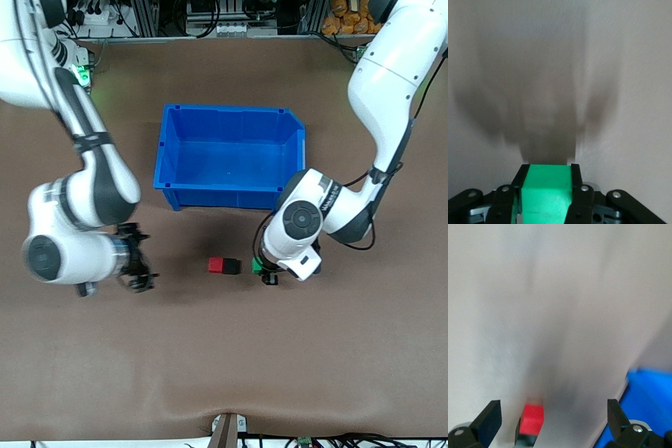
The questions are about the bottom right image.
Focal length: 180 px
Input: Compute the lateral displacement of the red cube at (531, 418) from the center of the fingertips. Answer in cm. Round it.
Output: left by 5 centimeters
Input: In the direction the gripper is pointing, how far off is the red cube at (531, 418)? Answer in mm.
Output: 152 millimeters
